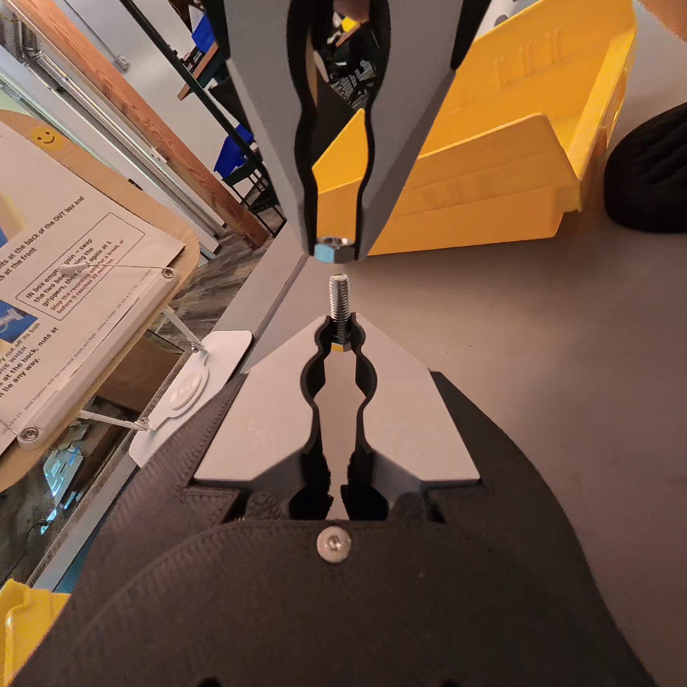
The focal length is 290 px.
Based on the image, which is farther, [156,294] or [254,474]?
[156,294]

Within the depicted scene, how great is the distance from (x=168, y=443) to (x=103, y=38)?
19.427 ft

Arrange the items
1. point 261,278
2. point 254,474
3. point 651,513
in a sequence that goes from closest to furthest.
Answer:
point 254,474 < point 651,513 < point 261,278

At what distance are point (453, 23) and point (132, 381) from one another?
2842 mm

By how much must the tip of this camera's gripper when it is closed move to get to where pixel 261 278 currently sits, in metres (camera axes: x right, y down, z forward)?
(-0.157, -0.111, 0.400)

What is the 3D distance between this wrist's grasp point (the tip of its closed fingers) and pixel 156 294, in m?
0.263

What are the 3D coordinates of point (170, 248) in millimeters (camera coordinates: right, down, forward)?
(-203, -112, 338)

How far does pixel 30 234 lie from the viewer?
0.284 m

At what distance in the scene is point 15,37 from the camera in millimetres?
2681

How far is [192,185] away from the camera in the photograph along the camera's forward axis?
263.5cm

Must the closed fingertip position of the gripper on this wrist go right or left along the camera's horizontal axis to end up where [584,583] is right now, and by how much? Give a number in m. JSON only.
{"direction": "right", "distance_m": 0.041}

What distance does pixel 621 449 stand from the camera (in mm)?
143

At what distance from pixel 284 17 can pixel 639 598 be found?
0.239 m

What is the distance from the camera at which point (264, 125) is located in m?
0.095

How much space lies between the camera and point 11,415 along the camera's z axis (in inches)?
9.93

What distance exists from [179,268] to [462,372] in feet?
1.095

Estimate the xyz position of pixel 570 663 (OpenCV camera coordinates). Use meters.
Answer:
(0.030, 0.043, 0.038)

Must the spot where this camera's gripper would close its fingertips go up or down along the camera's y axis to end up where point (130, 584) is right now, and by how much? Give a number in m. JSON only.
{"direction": "down", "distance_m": 0.053}

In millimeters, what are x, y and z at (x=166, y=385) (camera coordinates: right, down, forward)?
(-1491, 351, 2429)

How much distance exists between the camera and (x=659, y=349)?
0.157 metres

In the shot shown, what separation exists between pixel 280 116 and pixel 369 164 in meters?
0.033

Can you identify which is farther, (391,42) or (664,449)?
(664,449)

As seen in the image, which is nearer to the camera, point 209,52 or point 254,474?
point 254,474

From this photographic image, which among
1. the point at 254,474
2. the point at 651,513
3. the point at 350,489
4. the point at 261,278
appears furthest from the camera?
the point at 261,278

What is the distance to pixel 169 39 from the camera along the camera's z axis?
13.388 feet

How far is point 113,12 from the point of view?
3620mm

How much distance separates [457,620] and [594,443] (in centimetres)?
15.8
